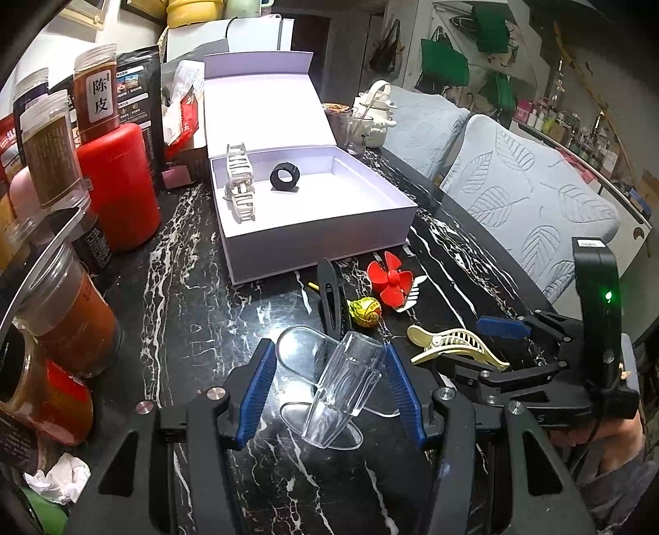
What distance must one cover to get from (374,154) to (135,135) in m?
0.54

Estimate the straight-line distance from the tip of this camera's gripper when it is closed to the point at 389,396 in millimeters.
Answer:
92

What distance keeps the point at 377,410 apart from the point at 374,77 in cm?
283.0

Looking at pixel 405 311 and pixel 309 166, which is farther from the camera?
pixel 309 166

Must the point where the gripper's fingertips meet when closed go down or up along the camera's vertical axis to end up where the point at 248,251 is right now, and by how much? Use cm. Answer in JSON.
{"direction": "up", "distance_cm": 6.0}

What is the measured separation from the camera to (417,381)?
85 mm

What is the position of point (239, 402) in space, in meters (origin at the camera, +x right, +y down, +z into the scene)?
(-0.030, 0.041, 0.073)

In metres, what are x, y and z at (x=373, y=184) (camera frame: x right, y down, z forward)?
(0.067, -0.139, 0.351)

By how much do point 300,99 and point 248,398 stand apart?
50.5 cm

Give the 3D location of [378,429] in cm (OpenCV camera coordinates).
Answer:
(3.8, 11.3, 16.2)

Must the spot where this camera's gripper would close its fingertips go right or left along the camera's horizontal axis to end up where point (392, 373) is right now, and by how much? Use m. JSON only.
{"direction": "right", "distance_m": 0.029}

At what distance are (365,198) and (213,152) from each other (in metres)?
0.25

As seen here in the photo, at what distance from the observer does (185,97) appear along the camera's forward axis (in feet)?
1.08

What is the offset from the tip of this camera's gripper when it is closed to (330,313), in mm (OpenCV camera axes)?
(3, -6, 81)

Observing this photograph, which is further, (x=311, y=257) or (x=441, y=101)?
(x=441, y=101)

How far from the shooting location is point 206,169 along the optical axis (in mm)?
374

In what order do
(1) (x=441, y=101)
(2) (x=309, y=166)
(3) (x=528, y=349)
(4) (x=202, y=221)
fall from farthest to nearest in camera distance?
(1) (x=441, y=101) → (2) (x=309, y=166) → (4) (x=202, y=221) → (3) (x=528, y=349)

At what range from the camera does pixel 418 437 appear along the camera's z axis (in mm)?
64

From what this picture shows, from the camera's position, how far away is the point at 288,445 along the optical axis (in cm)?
14.8

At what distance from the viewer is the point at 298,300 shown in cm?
24.0

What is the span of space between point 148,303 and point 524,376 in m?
0.32

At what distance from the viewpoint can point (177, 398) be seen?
0.16 meters

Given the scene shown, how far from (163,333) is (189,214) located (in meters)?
0.20

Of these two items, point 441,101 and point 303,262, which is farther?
point 441,101

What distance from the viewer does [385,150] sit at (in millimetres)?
635

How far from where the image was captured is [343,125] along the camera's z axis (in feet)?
1.45

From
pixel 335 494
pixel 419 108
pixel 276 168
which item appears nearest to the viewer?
pixel 335 494
